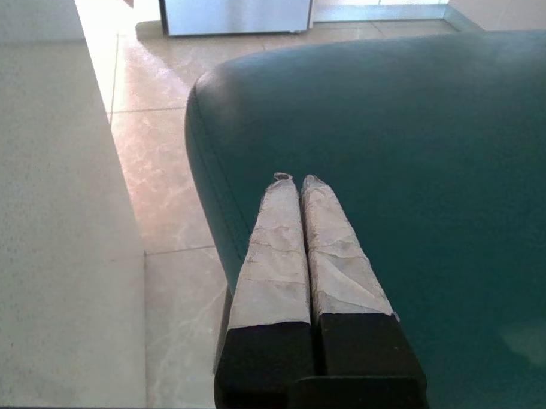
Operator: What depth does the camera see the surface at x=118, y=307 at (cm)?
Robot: 58.2 centimetres.
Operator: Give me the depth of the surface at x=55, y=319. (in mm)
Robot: 319 millimetres.
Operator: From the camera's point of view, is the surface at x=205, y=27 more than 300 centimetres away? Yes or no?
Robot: No.
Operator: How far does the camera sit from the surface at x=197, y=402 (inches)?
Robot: 27.8 inches.
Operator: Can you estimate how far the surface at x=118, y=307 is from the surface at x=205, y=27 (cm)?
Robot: 145.4 centimetres.
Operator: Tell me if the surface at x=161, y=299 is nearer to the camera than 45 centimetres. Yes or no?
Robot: No.
